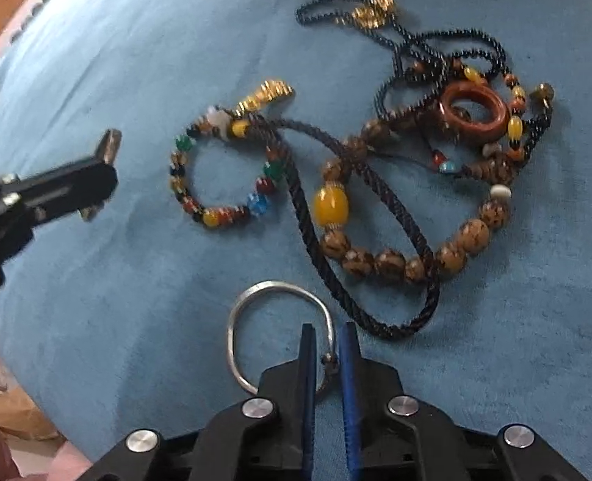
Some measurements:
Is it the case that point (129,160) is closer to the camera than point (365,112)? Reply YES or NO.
NO

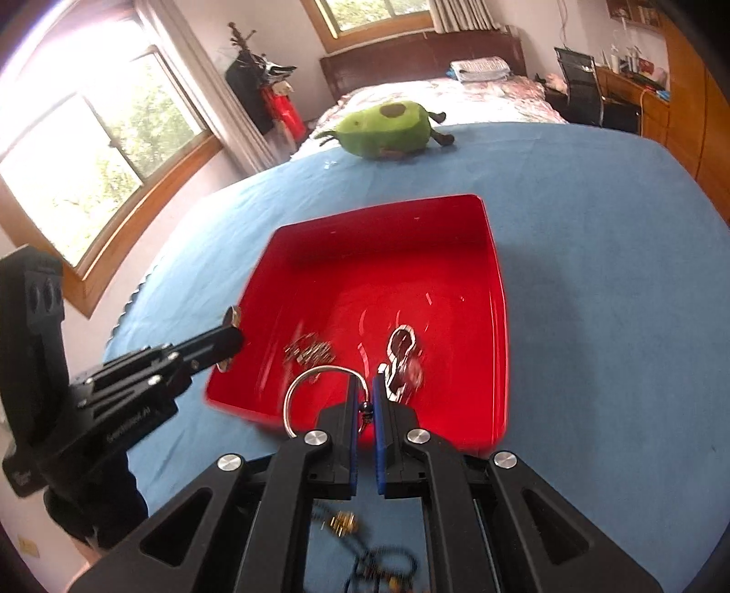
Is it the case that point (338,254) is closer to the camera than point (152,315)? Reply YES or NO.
YES

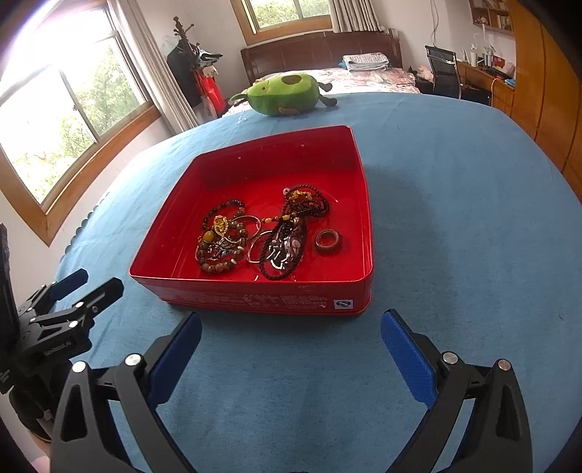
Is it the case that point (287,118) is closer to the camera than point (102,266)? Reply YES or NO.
NO

